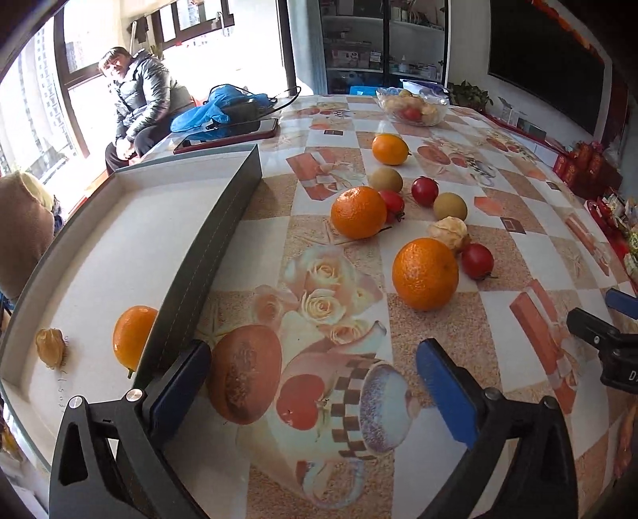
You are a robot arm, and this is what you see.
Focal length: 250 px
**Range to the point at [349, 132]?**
The point at [349, 132] lies at roughly 290 mm from the camera.

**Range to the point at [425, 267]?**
The point at [425, 267] lies at roughly 108 mm from the camera.

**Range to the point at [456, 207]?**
The point at [456, 207] lies at roughly 151 mm from the camera.

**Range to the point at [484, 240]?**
The point at [484, 240] lies at roughly 156 mm from the camera.

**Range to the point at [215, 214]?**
The point at [215, 214] lies at roughly 140 mm from the camera.

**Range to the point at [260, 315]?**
The point at [260, 315] lies at roughly 130 mm from the camera.

